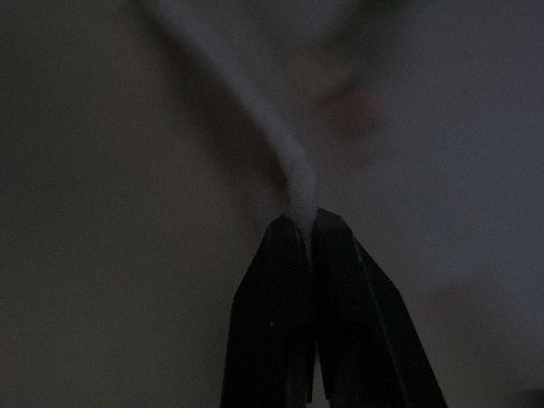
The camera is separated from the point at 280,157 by 4 inches.
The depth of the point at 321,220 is 3 inches.
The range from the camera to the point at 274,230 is 3 inches.
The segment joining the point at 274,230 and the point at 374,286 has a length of 1 inch.
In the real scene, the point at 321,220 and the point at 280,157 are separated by 1 inch, point to point.
